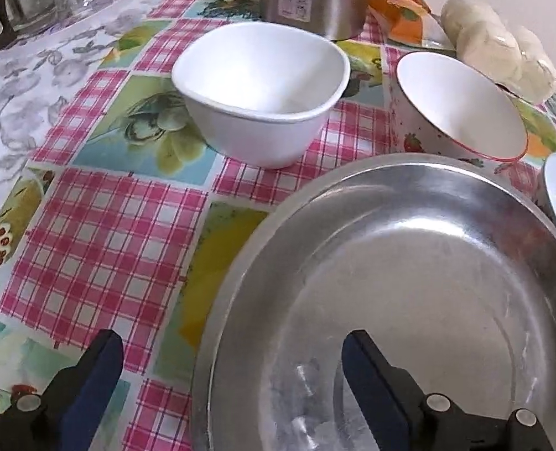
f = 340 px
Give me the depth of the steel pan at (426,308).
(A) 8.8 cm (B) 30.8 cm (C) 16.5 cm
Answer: C
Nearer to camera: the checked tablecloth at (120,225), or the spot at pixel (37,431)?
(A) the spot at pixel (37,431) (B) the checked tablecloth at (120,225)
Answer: A
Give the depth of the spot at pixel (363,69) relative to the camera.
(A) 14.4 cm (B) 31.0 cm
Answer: B
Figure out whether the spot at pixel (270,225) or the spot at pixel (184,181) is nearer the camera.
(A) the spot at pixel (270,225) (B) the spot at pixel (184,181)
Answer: A
